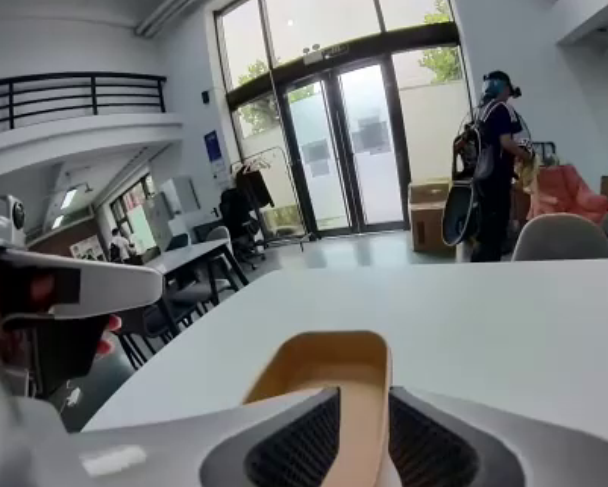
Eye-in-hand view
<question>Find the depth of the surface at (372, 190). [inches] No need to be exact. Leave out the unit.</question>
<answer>128</answer>
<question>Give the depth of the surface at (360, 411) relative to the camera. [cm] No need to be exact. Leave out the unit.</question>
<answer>17</answer>
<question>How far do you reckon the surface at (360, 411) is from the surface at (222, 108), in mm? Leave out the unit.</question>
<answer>4464</answer>
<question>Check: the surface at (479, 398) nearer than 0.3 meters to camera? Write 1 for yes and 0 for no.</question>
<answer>1</answer>
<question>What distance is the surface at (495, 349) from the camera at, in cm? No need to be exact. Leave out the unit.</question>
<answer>17</answer>
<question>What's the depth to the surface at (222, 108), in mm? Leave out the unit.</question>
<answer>3652</answer>
